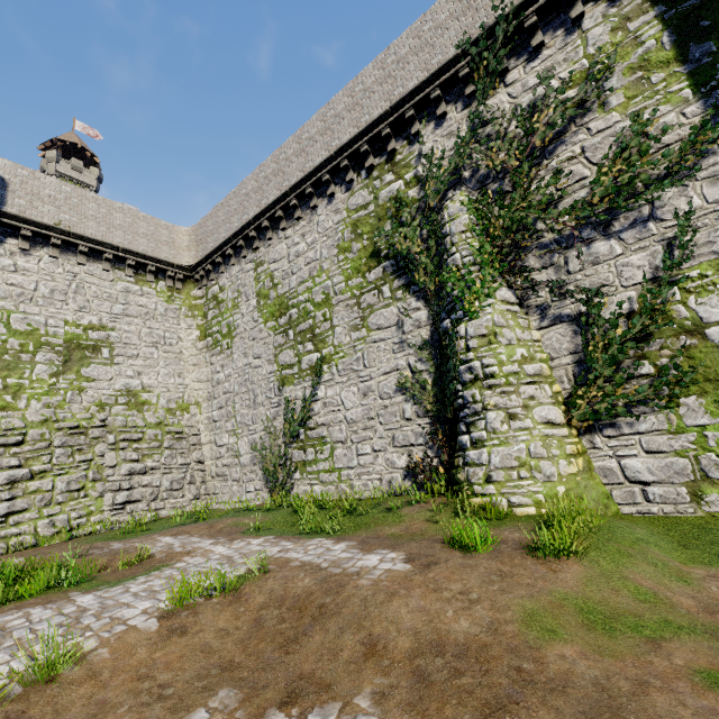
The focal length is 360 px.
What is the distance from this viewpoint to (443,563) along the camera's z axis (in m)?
5.86

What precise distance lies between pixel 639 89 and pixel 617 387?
23.8ft

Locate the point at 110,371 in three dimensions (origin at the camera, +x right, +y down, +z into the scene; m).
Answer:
(-11.48, 0.54, 16.58)

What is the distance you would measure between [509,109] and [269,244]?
11.1 meters

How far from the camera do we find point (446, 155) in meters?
11.8

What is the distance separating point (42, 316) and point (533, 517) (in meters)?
19.3

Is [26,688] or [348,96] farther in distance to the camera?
[348,96]

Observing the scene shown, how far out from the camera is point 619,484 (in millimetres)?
8172

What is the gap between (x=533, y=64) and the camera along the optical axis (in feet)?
34.0

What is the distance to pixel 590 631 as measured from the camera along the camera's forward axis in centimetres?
425

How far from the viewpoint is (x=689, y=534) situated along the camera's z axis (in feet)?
22.5

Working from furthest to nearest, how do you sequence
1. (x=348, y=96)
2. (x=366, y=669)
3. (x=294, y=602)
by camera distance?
(x=348, y=96) > (x=294, y=602) > (x=366, y=669)

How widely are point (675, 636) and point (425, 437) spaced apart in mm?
7256

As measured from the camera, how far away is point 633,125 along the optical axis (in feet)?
27.6

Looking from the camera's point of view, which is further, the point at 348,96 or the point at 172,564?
the point at 348,96

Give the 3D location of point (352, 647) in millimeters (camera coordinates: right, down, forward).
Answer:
(-91, 3576, 4461)

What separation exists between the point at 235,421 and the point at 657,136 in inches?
700

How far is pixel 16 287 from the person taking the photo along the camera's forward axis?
14.7 m

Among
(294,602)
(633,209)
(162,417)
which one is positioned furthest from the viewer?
(162,417)

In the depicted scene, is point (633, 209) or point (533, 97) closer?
point (633, 209)

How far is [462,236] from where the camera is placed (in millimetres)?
10492

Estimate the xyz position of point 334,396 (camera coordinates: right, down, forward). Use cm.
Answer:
(-96, 139, 1369)

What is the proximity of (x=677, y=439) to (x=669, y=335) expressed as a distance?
7.40 ft
